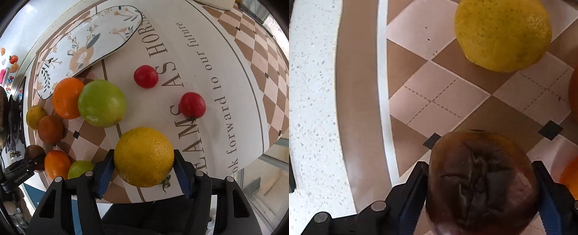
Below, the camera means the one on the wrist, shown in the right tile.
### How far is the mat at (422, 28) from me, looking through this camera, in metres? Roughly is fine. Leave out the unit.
0.15

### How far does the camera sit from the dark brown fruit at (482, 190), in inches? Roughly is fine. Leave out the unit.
3

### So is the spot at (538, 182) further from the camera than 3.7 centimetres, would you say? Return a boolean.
true

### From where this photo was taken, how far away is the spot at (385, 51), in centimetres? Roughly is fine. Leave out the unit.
16

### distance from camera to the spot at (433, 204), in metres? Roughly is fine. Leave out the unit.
0.09

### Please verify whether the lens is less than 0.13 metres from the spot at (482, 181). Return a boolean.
true

